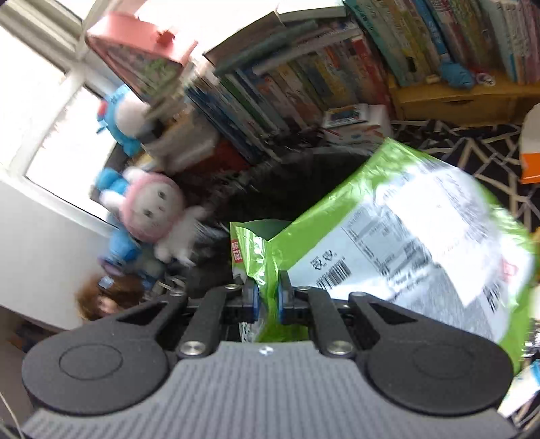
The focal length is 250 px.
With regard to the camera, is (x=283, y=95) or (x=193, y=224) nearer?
(x=283, y=95)

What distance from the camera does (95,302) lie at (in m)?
0.527

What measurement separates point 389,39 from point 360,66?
0.081m

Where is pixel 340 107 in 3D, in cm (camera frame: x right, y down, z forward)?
(13.9, -21.0, 43.9)

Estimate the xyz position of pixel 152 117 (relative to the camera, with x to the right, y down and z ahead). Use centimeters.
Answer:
(-27.6, -23.8, 52.5)

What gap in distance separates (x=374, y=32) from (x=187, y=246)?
0.612 metres

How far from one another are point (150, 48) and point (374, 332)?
0.582 meters

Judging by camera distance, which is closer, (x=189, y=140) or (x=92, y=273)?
(x=189, y=140)

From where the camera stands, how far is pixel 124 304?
587mm

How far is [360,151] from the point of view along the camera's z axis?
211 millimetres

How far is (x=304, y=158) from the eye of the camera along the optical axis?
237mm

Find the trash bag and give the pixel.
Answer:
(270, 192)

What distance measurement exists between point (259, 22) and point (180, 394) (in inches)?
17.96

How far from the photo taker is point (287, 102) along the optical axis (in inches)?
18.61

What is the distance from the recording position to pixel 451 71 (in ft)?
0.964

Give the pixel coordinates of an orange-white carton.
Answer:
(530, 158)

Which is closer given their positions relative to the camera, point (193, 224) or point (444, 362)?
point (444, 362)

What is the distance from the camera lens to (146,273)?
0.652m

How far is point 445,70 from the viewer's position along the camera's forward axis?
30.3 centimetres
